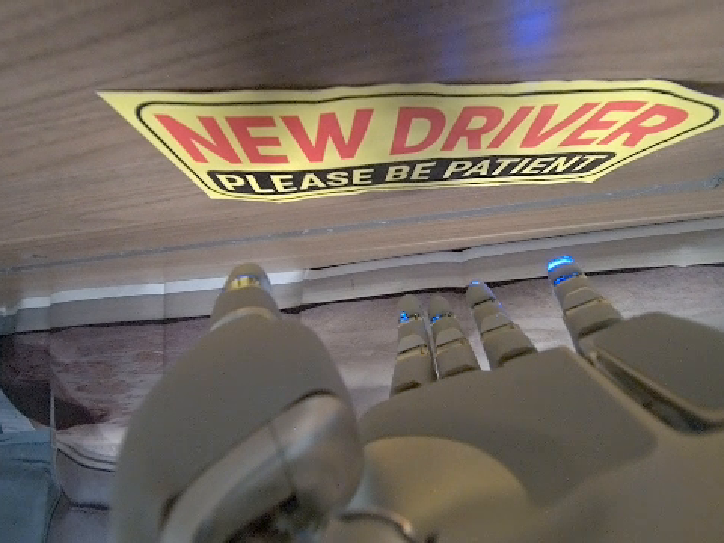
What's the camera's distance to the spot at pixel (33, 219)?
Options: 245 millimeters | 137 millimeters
245 millimeters
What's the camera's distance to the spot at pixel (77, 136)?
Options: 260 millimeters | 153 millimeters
153 millimeters
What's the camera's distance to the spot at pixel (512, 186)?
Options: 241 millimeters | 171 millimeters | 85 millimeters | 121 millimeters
241 millimeters
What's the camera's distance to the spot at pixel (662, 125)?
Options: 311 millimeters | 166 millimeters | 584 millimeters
166 millimeters
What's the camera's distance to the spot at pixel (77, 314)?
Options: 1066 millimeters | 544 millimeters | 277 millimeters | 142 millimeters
544 millimeters
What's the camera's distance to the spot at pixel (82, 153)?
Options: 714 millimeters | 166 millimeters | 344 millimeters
166 millimeters
